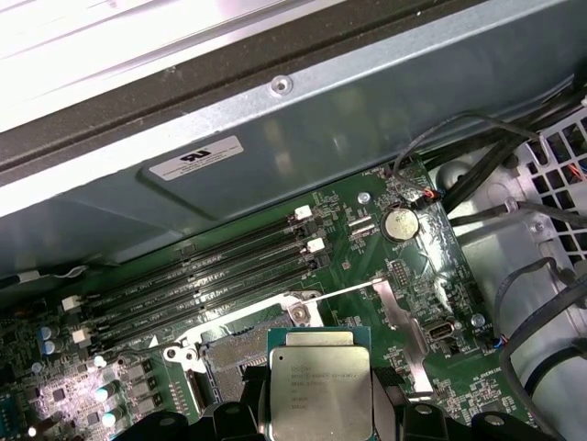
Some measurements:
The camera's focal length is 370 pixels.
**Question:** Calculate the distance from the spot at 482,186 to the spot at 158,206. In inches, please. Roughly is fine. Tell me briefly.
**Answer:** Taking depth into account, the spot at 482,186 and the spot at 158,206 are 8 inches apart.

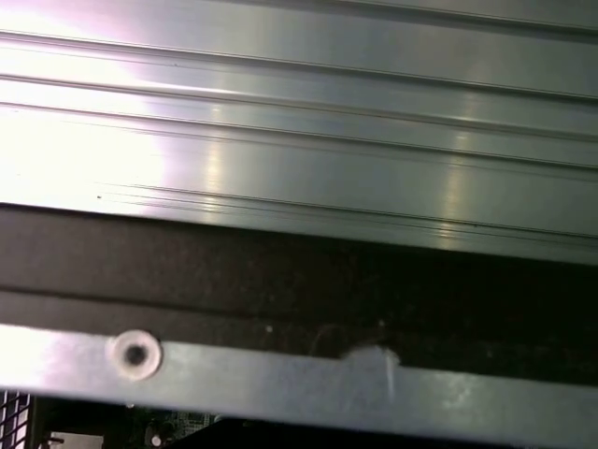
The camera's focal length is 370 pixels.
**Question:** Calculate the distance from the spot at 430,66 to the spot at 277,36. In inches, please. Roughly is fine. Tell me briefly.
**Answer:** Taking depth into account, the spot at 430,66 and the spot at 277,36 are 3 inches apart.

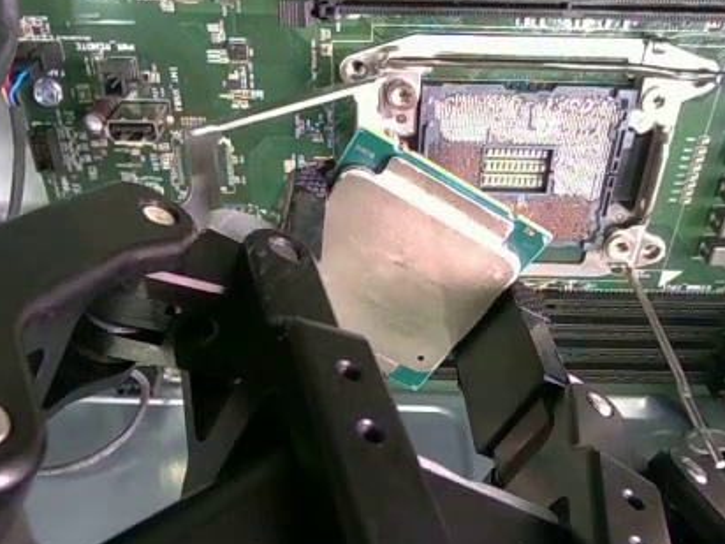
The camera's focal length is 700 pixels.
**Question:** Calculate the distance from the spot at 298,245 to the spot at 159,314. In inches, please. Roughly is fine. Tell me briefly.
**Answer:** Taking depth into account, the spot at 298,245 and the spot at 159,314 are 1 inch apart.

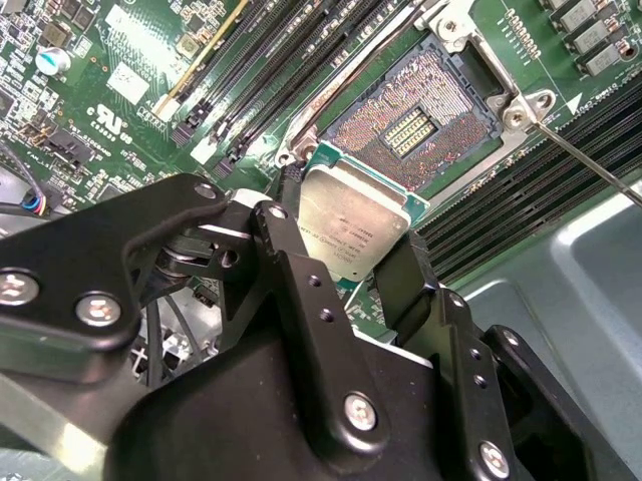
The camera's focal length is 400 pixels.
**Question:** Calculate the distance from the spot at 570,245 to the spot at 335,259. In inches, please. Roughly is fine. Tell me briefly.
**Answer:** Taking depth into account, the spot at 570,245 and the spot at 335,259 are 5 inches apart.

